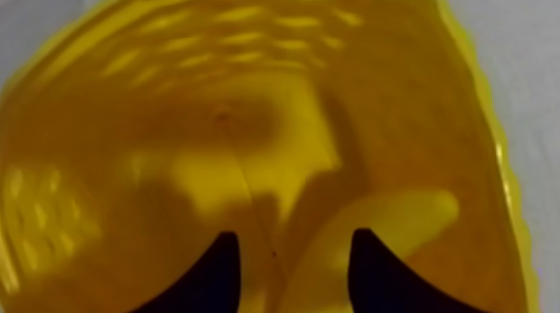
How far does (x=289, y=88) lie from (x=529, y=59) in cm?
16.6

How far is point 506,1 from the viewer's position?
22.6 centimetres

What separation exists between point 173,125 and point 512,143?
0.702 feet

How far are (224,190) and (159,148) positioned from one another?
0.048 meters

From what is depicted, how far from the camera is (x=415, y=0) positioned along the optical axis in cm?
22.9

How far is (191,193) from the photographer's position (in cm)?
23.2

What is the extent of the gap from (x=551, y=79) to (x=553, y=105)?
0.018 m

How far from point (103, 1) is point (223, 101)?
11.1cm

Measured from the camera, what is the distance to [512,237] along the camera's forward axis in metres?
0.219

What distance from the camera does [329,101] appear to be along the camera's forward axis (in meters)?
0.232

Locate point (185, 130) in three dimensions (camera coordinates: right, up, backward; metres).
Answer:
(-0.057, 0.016, -0.234)

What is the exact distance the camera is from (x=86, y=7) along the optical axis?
9.13 inches

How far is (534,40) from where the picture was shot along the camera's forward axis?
22.5 centimetres

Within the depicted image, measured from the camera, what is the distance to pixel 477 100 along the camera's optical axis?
0.740 feet

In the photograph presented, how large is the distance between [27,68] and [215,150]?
0.150 metres

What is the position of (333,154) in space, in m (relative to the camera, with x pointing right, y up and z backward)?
(0.031, 0.001, -0.229)

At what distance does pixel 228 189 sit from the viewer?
0.757 feet

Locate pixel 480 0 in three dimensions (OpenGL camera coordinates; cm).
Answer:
(13.3, 10.6, -22.7)
